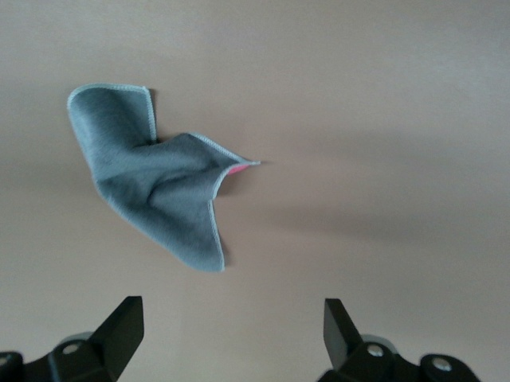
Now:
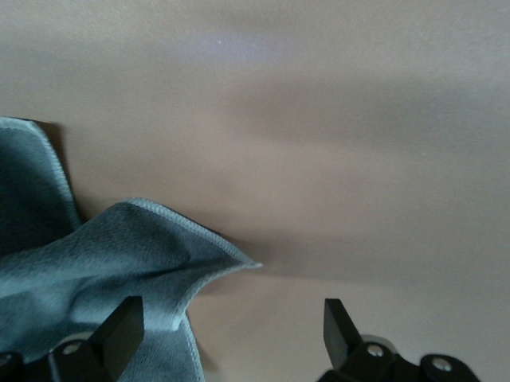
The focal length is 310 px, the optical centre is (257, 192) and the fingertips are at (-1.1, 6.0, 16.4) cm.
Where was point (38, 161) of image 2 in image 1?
[141, 109]
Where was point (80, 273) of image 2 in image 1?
[163, 164]
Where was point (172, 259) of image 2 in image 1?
[209, 166]
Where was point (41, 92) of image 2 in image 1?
[148, 72]
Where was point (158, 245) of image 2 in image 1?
[203, 156]
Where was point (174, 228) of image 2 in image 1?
[211, 150]
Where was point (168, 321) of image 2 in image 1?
[208, 192]
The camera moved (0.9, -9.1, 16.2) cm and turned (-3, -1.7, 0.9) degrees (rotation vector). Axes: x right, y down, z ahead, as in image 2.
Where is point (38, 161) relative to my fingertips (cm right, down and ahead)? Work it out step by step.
Same point in image 1: (141, 109)
Lens distortion: small
Corrected for the turn = (141, 109) rotated by (3, 1.7, -0.9) degrees = (148, 94)
Parallax in x = 148 - 38 = 110 px
Pixels from centre = 148 - 257 = -109 px
Depth = (focal length · move right - pixels from centre · move ahead) / parallax = (310 · 0.9 - (-109) · 16.2) / 110 = (279 - (-1765.8)) / 110 = 2044.8 / 110 = 18.6 cm
Right of the camera ≈ -13.3 cm
Down from the camera ≈ -1.8 cm
From the fingertips = (right, down, depth) - fingertips = (-13.3, -1.8, 18.6) - (-1.1, 6.0, 16.4) = (-12.2, -7.8, 2.2) cm
Would closing now pinch that exact spot? no
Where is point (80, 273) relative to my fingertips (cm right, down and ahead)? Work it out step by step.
Same point in image 1: (163, 164)
Lens distortion: small
Corrected for the turn = (163, 164) rotated by (3, 1.7, -0.9) degrees = (172, 149)
Parallax in y = 149 - 273 = -124 px
Pixels from centre = 149 - 192 = -43 px
Depth = (focal length · move down - pixels from centre · move ahead) / parallax = (310 · (-9.1) - (-43) · 16.2) / (-124) = (-2821 - (-696.6)) / (-124) = -2124.4 / (-124) = 17.1 cm
Right of the camera = (x - centre x) · depth / focal length = (80 - 257) · 17.1 / 310 = -9.8 cm
Down from the camera = (y - centre y) · depth / focal length = (273 - 192) · 17.1 / 310 = 4.5 cm
From the fingertips = (right, down, depth) - fingertips = (-9.8, 4.5, 17.1) - (-1.1, 6.0, 16.4) = (-8.7, -1.5, 0.7) cm
Would closing now pinch that exact spot? no
